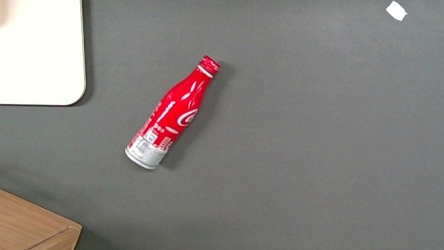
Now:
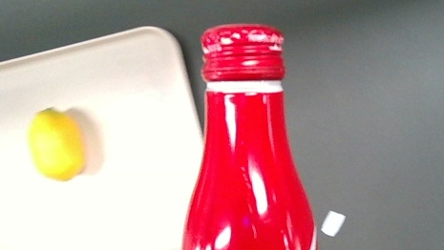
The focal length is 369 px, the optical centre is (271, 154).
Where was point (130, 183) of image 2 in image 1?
[23, 41]
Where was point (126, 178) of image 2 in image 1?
[21, 37]
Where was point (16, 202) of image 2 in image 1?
out of view
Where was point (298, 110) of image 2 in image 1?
[160, 14]
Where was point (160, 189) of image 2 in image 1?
[46, 51]
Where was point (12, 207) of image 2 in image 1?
out of view
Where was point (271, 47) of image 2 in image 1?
moved
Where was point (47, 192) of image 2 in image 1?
out of view
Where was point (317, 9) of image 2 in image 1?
out of view
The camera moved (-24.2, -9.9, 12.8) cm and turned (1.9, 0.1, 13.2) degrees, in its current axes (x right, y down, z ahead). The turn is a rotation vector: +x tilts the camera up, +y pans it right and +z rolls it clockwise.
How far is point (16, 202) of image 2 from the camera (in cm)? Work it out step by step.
In image 1: out of view, so can't triangulate
Estimated depth ≈ 43.4 cm
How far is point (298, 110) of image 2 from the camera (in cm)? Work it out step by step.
In image 1: (160, 14)
Lens distortion: small
With the camera's turn undone = (160, 14) rotated by (-1.9, -0.1, -13.2) degrees = (133, 56)
Parallax in x = 133 - 298 = -165 px
Pixels from centre = 133 - 271 = -138 px
Depth = (focal length · move right - pixels from centre · move ahead) / parallax = (369 · (-24.2) - (-138) · 12.8) / (-165) = (-8929.8 - (-1766.4)) / (-165) = -7163.4 / (-165) = 43.4 cm
